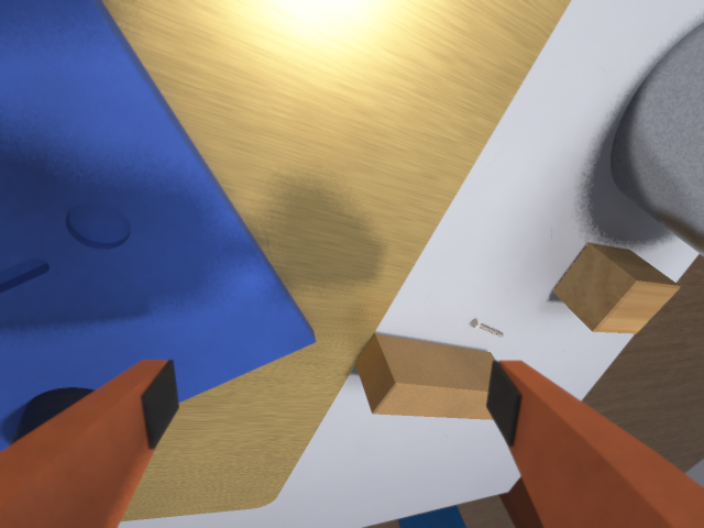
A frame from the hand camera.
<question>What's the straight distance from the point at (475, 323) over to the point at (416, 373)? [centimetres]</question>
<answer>4.9 cm</answer>
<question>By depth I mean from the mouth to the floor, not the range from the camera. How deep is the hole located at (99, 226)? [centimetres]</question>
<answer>0.4 cm</answer>
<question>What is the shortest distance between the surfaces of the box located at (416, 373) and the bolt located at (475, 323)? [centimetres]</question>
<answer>1.3 cm</answer>
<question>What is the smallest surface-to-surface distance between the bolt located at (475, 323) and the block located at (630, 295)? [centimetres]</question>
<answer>3.6 cm</answer>
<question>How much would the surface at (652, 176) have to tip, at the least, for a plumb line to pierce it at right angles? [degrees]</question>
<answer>84°</answer>
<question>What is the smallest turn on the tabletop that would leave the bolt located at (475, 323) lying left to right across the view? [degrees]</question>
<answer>37°</answer>
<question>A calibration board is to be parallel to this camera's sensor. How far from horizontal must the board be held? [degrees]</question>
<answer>41°</answer>
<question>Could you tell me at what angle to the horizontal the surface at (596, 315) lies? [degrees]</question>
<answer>90°</answer>
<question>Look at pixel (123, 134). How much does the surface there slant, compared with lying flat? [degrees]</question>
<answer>0°</answer>
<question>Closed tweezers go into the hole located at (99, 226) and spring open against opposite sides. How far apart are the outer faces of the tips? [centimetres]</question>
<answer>1.7 cm</answer>
